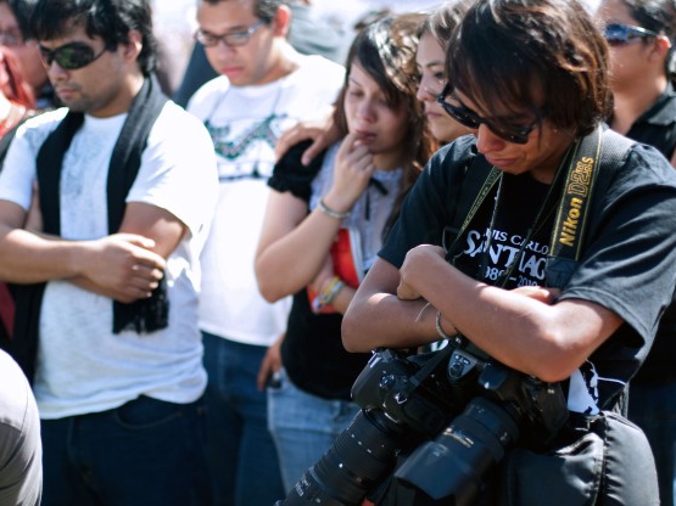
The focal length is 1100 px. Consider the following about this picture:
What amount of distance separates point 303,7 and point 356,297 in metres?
3.16

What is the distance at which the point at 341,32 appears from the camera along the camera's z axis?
5402 mm

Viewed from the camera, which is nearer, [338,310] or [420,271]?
[420,271]

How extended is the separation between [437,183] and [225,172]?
186cm

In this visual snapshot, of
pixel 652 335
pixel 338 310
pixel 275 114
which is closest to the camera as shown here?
pixel 652 335

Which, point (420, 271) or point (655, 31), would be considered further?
point (655, 31)

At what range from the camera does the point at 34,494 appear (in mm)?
2329

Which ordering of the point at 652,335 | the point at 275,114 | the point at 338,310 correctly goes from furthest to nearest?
the point at 275,114
the point at 338,310
the point at 652,335

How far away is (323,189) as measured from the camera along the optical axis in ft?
10.7

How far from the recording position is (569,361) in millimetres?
1863

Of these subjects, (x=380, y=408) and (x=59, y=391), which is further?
(x=59, y=391)

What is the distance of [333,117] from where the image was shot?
331 centimetres

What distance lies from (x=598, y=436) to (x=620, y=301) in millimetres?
235

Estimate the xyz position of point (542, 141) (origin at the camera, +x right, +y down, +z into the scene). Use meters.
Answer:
(0.37, -0.20, 1.99)

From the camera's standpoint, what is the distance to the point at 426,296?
6.50 ft

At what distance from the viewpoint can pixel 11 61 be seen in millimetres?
4151

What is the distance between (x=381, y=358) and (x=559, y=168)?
18.9 inches

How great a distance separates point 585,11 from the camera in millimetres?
2004

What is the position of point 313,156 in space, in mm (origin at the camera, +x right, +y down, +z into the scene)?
(-73, -290, 3280)

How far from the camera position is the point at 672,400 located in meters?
3.09

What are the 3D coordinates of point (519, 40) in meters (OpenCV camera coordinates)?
(0.32, -0.37, 1.92)

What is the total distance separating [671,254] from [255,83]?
2.45 meters

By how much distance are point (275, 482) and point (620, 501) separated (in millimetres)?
1972
